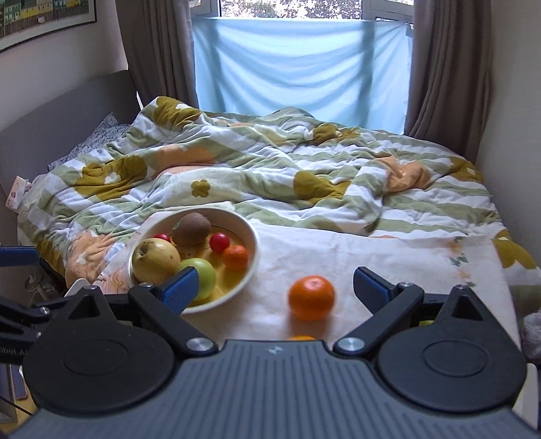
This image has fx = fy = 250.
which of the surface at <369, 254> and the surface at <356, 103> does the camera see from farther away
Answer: surface at <356, 103>
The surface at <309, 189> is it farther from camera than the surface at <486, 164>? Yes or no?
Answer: no
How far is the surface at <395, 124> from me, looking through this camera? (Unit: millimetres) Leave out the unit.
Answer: 1312
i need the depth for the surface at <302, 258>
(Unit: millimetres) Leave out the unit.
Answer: 361
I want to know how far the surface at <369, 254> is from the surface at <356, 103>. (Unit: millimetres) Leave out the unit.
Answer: 1227
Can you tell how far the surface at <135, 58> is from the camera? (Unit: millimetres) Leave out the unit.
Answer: 1199
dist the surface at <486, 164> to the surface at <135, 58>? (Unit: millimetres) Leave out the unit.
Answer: 2046
